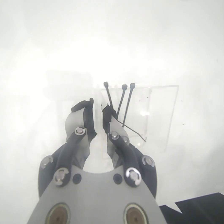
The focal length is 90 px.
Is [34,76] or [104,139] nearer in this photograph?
[34,76]

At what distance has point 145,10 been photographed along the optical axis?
0.423 feet

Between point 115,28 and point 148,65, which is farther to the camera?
point 148,65

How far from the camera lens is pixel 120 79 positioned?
0.145 m

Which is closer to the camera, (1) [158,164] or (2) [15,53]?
(2) [15,53]

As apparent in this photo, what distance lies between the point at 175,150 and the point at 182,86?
0.131 m

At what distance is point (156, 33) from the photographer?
0.461 ft

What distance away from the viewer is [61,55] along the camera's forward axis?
0.116 metres

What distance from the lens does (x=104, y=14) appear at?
0.385ft

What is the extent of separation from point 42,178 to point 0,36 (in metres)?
0.164

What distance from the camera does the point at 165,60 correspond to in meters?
0.155

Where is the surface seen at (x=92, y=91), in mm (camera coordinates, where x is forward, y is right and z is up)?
(139, -31, 31)

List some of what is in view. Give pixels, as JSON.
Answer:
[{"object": "clear tray", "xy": [168, 118]}]

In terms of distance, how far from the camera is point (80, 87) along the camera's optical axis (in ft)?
0.436

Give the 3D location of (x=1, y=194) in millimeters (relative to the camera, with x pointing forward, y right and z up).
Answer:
(142, -196, -146)

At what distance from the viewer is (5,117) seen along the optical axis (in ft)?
0.378

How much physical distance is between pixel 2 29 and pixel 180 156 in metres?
0.359

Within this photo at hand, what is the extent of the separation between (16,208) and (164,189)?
31.7cm
